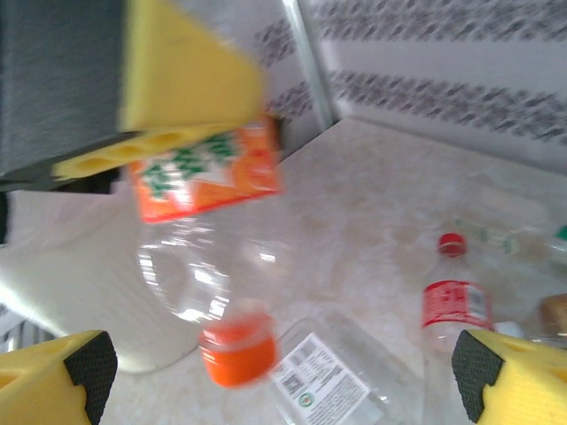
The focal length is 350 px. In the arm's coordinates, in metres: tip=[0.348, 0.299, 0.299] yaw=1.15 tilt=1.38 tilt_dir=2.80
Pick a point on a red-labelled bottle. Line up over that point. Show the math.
Red-labelled bottle: at (454, 305)
Spot straight below the gripper: below the image
Error right in the image ≈ 0.088 m
Error up in the image ≈ 0.149 m
Image right, in the arm's axes = (cos(yaw), sin(yaw)) = (cos(1.15), sin(1.15)) = (0.408, 0.913)
Image up, in the arm's axes = (-sin(yaw), cos(yaw)) = (-0.913, 0.408)
Move = error right × image right + error up × image up = 0.088 × (0.408, 0.913) + 0.149 × (-0.913, 0.408) = (-0.100, 0.141) m
Target = tip + move = (0.348, 0.299) + (-0.100, 0.141) = (0.248, 0.440) m
Length of the move = √((-0.100)² + 0.141²) = 0.173 m
Lined up to begin with (within 0.02 m)? 0.173 ≥ 0.02, so no
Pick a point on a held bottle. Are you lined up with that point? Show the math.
Held bottle: at (200, 256)
Spot straight below the gripper: below the image
Error right in the image ≈ -0.028 m
Error up in the image ≈ 0.037 m
Image right, in the arm's axes = (cos(yaw), sin(yaw)) = (cos(1.15), sin(1.15)) = (0.408, 0.913)
Image up, in the arm's axes = (-sin(yaw), cos(yaw)) = (-0.913, 0.408)
Move = error right × image right + error up × image up = -0.028 × (0.408, 0.913) + 0.037 × (-0.913, 0.408) = (-0.045, -0.010) m
Target = tip + move = (0.348, 0.299) + (-0.045, -0.010) = (0.303, 0.289) m
Length of the move = √((-0.045)² + (-0.010)²) = 0.046 m
Lined up (within 0.02 m)? 0.046 ≥ 0.02, so no
